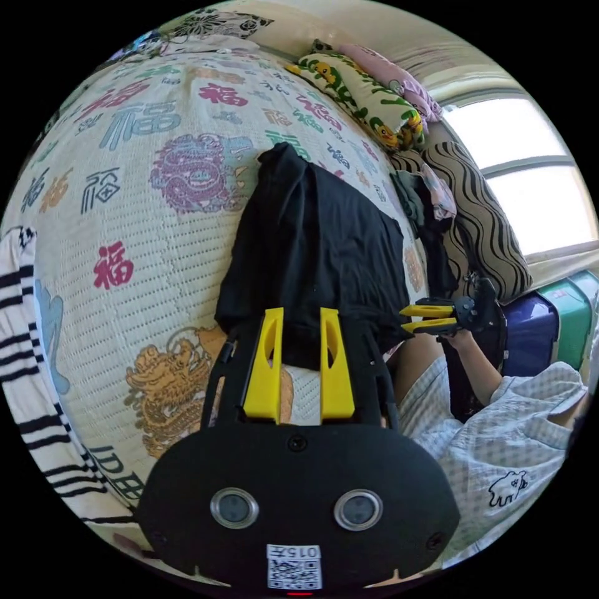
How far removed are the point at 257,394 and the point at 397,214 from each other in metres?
0.704

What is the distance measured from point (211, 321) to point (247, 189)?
17.8 centimetres

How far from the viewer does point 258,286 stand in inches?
7.43

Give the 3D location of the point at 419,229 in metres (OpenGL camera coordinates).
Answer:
(0.535, 0.347, -0.647)

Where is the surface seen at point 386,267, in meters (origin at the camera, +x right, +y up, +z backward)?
(0.188, 0.084, -0.359)

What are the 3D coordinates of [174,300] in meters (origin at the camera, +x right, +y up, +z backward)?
(-0.127, 0.005, -0.147)

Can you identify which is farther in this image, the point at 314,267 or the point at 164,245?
the point at 314,267

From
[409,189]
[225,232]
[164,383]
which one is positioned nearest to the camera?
[164,383]

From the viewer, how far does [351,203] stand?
0.292 meters

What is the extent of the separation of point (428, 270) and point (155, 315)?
0.877 metres

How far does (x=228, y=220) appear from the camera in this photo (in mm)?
186

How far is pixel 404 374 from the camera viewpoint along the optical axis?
465 millimetres

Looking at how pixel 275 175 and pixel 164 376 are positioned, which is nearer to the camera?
pixel 164 376

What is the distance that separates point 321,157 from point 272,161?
0.191m

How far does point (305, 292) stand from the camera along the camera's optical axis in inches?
8.21

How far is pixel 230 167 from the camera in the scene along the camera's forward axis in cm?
19.0

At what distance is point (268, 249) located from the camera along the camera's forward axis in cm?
19.4

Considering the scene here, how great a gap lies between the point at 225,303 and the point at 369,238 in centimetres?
29.6

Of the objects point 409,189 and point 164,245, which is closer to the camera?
point 164,245

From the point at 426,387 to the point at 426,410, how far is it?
2.68 inches

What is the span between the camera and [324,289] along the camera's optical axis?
0.749ft

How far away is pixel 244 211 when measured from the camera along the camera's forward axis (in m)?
0.193

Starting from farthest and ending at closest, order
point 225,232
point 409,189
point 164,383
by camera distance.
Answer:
point 409,189
point 225,232
point 164,383
